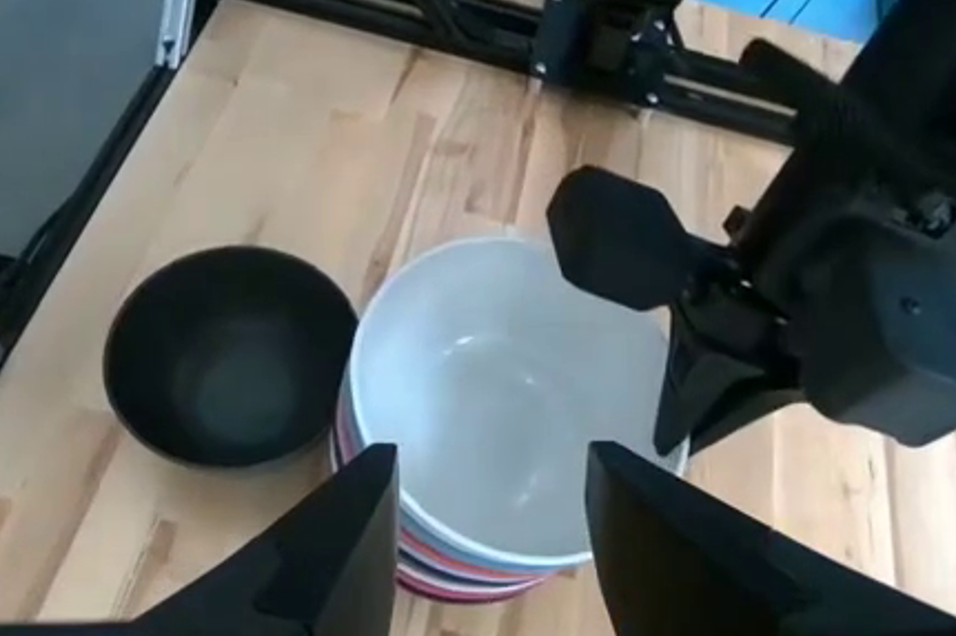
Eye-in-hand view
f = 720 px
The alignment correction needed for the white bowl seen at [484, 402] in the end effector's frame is 1 cm right and 10 cm down.
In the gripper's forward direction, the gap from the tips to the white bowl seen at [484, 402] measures 24 cm.
